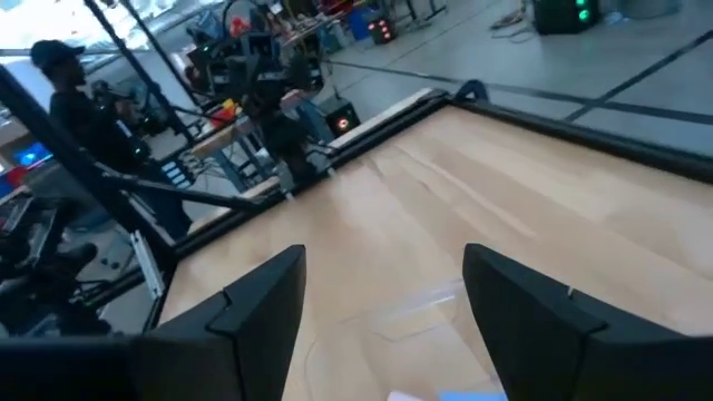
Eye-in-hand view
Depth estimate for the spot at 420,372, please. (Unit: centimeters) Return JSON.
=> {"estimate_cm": 33.5}
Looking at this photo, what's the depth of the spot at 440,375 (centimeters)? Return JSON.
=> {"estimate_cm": 32.3}
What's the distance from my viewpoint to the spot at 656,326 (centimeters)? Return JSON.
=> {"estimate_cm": 5.9}
